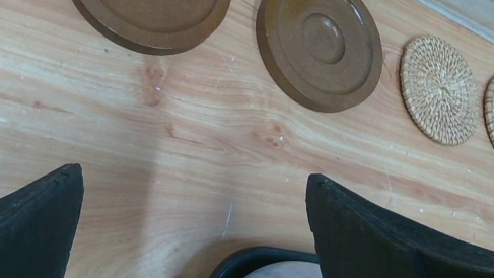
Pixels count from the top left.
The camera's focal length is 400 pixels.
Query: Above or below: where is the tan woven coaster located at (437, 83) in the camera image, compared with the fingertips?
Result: above
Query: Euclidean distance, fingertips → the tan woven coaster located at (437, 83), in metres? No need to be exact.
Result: approximately 0.29m
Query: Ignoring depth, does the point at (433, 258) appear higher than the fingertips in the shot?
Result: no
